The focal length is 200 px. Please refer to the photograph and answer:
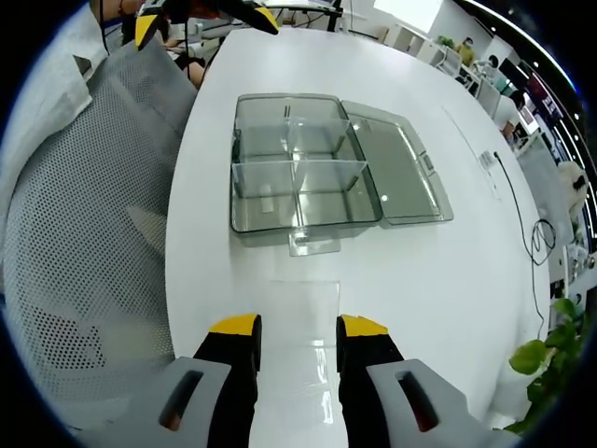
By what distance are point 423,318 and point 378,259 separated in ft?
0.298

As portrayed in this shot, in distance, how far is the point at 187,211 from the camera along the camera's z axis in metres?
0.177

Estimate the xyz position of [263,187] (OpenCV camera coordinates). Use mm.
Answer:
(-34, -38, 179)

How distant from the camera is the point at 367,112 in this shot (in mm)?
217

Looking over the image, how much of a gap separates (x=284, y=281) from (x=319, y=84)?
1.063 feet

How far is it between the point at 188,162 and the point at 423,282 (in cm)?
30.2

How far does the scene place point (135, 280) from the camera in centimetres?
13.0

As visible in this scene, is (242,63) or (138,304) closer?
(138,304)

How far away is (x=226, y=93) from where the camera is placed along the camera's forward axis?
0.247m

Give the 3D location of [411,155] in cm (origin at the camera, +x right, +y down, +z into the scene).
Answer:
(14.6, -9.5, 21.4)

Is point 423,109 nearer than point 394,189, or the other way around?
point 394,189

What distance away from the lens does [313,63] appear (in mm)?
317

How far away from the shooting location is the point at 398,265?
0.188 m

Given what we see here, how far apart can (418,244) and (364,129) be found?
15.1 cm

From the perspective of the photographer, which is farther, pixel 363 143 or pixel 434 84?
pixel 434 84

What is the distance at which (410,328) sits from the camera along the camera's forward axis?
6.53 inches

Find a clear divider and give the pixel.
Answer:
(303, 299)

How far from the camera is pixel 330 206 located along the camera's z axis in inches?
7.77
